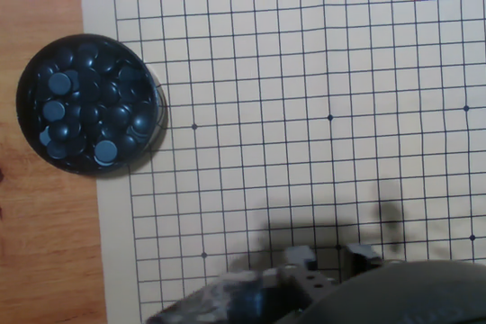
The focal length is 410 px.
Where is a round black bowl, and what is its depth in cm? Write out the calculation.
Position in the image: (90, 103)
Opposite edges: (51, 42), (123, 165)
Size in pixels = √((123 − 51)² + (165 − 42)²) = 143 px
Real size ≈ 13.1 cm
Distance from the camera = focal length × real size ÷ size in pixels = 410 × 13.1 ÷ 143 = 37.6 cm
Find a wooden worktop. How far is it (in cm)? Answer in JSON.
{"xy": [18, 216], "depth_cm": 43.0}
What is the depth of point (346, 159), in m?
0.427
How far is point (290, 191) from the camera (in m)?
0.428
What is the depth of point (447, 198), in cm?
42.9
